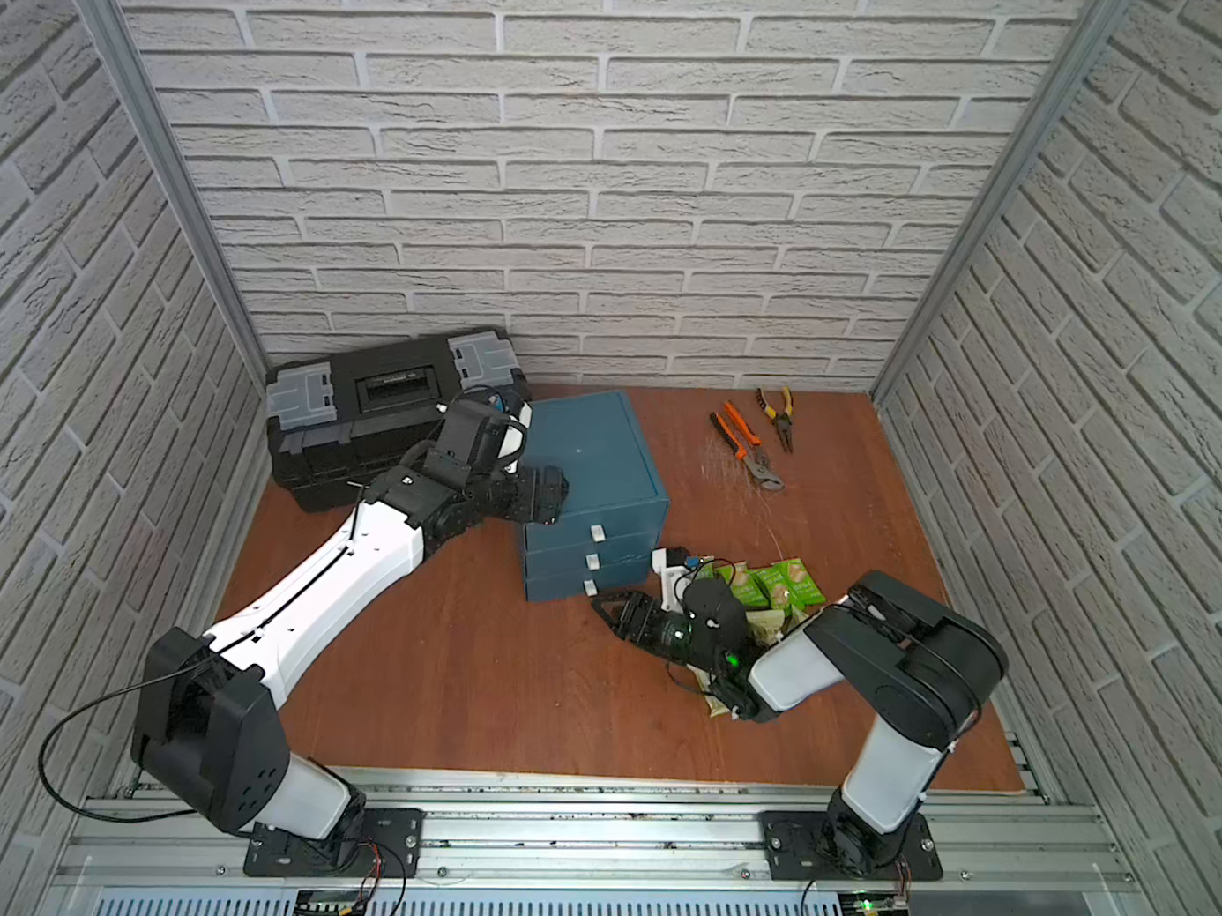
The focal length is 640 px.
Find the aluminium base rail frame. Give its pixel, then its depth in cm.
(533, 872), 74.4 cm
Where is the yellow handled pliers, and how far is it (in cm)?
(784, 428), 117.0 cm
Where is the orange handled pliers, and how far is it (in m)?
(746, 444), 1.149 m
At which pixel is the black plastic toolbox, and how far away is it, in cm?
(335, 427), 94.2 cm
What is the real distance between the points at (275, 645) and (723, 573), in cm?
70.0
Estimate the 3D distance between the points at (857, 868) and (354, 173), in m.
1.085
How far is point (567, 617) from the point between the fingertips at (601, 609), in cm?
5.6
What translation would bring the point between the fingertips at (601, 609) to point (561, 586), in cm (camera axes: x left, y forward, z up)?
5.8, 0.1, 3.3
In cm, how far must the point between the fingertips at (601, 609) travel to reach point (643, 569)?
8.7
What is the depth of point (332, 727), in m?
0.845
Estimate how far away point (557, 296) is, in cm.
111.4
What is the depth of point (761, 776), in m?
0.812
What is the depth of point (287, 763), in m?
0.474
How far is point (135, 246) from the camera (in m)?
0.861
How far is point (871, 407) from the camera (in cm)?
123.9
